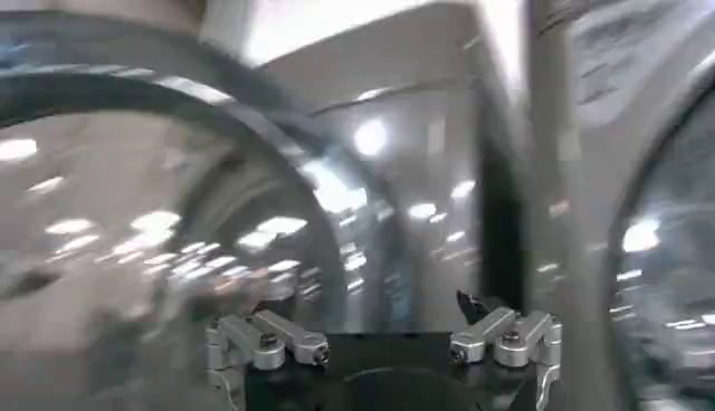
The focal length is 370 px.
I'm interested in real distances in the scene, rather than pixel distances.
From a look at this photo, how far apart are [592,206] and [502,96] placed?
189 mm

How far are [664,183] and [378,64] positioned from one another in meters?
0.421

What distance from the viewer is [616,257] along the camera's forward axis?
0.345 meters

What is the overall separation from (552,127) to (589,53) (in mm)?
86

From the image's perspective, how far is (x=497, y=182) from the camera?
1.507 feet

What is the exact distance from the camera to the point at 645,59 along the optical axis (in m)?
0.362

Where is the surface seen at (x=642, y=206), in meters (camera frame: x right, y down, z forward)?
(0.262, -0.006, 0.341)

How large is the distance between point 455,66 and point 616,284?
352mm

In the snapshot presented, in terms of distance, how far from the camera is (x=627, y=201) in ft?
1.144

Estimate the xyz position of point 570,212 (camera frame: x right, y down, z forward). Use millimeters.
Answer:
(215, 0, 380)

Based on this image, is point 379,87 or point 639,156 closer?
point 639,156

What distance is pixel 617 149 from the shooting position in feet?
1.183

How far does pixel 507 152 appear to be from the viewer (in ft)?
1.497

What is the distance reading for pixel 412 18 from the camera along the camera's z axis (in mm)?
583

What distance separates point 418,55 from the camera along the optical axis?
0.569 m

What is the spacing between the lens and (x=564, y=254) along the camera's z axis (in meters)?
0.379

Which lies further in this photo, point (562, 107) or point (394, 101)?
point (394, 101)

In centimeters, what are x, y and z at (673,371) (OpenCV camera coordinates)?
(25.9, 13.1, 30.5)

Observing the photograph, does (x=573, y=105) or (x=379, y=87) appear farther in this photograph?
(x=379, y=87)

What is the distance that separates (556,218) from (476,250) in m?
0.100

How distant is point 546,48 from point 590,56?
0.054 meters
